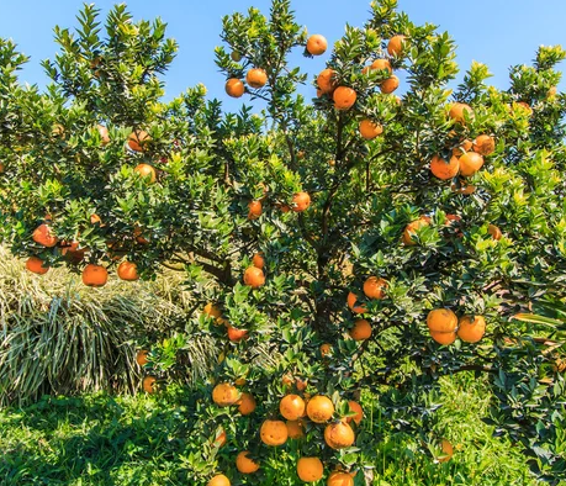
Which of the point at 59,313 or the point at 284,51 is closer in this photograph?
the point at 284,51

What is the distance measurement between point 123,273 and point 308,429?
1125 mm

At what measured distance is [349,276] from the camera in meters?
2.51

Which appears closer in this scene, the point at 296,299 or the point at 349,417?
the point at 349,417

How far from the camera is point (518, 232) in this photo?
6.80ft

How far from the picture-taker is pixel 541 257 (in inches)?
78.9

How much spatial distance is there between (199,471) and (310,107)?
1.88 m

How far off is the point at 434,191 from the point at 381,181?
293 mm

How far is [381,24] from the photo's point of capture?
8.52ft

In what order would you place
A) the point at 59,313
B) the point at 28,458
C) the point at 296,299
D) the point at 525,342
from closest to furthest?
1. the point at 525,342
2. the point at 296,299
3. the point at 28,458
4. the point at 59,313

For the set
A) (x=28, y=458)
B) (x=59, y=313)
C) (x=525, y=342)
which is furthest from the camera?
(x=59, y=313)

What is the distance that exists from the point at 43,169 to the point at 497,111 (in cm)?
230

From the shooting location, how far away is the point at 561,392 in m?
1.99

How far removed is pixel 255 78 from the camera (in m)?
2.49

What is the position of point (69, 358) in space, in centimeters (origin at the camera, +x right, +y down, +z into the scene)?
(-193, 104, 430)

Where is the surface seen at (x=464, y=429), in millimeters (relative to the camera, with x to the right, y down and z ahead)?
(1295, 1332, 3346)

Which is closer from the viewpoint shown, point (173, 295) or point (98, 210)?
point (98, 210)

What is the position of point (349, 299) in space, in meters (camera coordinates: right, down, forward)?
(0.32, 0.27, 2.24)

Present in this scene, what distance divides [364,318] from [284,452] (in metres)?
1.14

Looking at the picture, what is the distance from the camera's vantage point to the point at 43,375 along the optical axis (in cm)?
415

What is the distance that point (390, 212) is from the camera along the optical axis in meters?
2.16

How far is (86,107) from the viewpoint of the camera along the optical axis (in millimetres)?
2530

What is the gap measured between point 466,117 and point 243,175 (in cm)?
106
